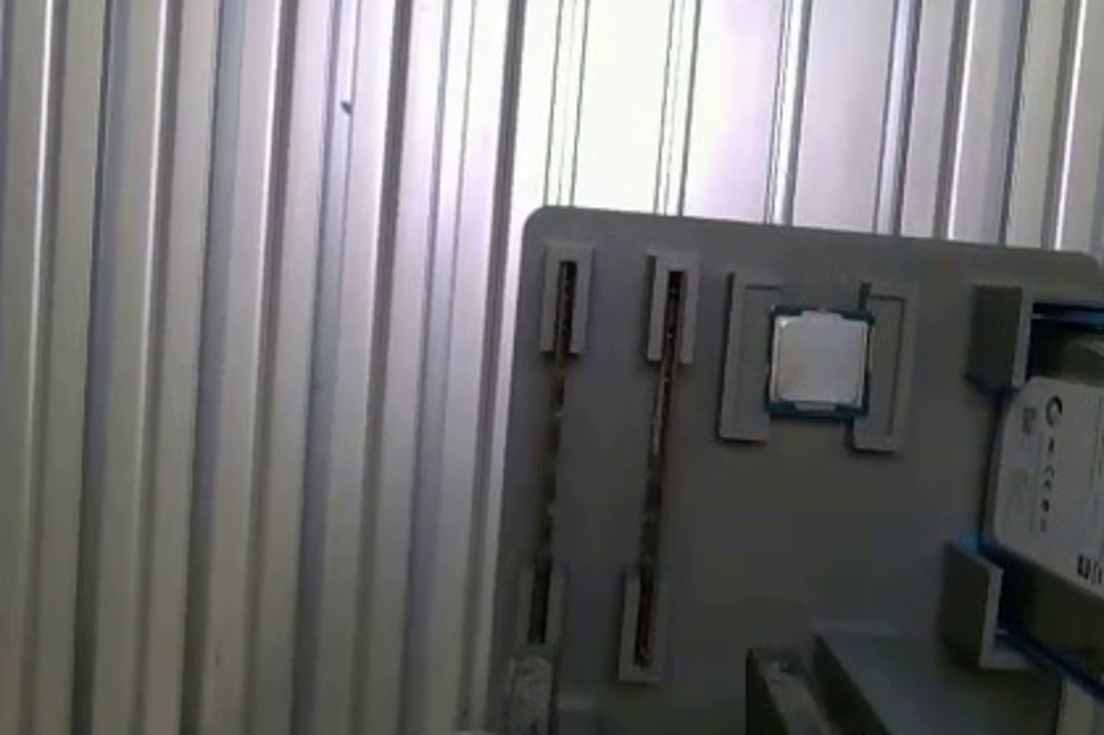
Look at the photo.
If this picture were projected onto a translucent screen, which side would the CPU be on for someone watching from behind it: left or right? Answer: left
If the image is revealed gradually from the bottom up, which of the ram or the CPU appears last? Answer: the CPU
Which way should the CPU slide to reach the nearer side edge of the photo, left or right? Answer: right
